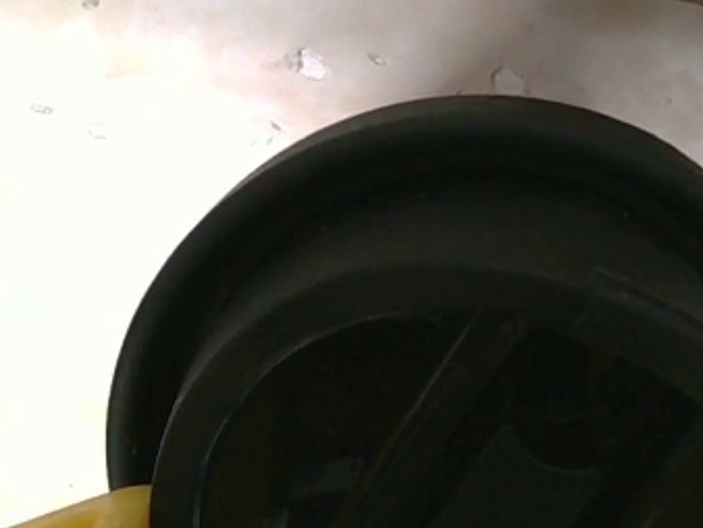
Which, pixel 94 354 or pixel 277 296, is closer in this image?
pixel 277 296

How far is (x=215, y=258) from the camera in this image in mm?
95

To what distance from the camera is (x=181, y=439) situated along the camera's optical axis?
0.085 metres

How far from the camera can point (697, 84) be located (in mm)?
186

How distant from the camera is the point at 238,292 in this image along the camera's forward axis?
0.300ft

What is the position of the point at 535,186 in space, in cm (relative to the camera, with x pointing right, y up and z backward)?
(2.0, 0.8, -8.6)

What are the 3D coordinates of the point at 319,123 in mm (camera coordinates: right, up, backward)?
(-8, 35, -203)

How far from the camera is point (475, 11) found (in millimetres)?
189

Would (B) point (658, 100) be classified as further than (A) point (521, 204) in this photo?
Yes

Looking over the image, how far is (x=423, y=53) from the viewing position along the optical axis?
0.194m

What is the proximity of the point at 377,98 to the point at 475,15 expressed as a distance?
0.101 ft

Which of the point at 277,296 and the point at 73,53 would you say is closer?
the point at 277,296

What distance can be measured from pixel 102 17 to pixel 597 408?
0.544ft

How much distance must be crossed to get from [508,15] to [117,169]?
105 mm

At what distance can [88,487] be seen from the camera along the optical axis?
248 millimetres

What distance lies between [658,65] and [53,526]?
160 mm

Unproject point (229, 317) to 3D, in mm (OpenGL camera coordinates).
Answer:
(-12, -5, -87)

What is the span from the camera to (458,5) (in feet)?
0.620

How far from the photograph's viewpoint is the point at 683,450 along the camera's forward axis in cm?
7.8
